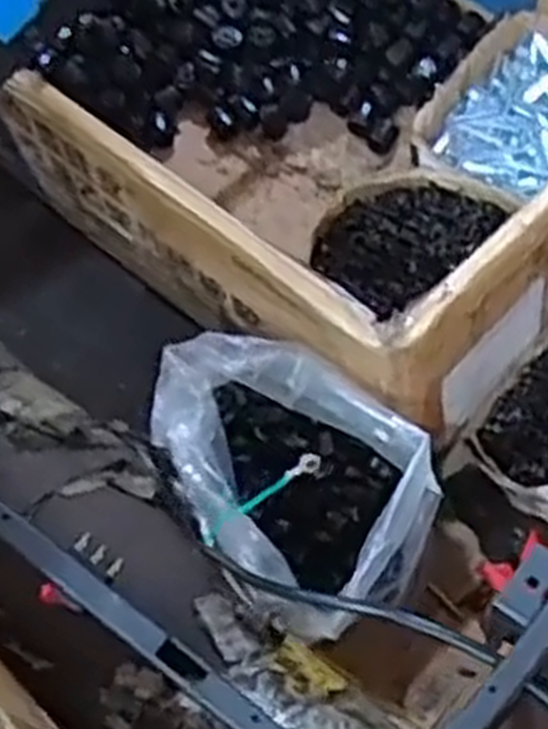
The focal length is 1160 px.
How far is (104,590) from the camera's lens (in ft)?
1.798

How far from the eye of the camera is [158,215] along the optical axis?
755 millimetres

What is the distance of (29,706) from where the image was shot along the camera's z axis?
1.919 feet

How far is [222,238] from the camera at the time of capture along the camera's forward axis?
0.706 m

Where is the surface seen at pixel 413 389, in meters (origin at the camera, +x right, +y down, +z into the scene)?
(0.083, 0.015, 0.686)

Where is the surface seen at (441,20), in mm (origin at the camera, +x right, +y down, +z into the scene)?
(138, -279, 960)

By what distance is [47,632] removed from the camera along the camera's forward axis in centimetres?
58.8

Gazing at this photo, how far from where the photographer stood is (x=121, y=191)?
77.6 cm

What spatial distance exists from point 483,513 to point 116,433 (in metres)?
0.275

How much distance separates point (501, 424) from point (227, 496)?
22.6 centimetres

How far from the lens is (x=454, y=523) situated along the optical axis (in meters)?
0.818

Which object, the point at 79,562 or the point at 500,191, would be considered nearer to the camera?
the point at 79,562

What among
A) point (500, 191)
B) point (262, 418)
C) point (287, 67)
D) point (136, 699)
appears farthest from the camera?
point (287, 67)

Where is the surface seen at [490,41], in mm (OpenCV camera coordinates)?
(164, -243, 884)

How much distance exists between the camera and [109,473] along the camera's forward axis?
65.5cm

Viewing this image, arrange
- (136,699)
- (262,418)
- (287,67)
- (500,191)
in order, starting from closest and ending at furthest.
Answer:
(136,699), (262,418), (500,191), (287,67)

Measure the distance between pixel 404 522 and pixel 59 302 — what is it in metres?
0.405

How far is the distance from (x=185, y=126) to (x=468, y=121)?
240mm

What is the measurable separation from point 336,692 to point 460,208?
384 millimetres

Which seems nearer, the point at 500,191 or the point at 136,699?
the point at 136,699

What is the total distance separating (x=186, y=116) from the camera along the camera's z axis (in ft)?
3.180

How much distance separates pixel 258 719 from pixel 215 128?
57.7 centimetres
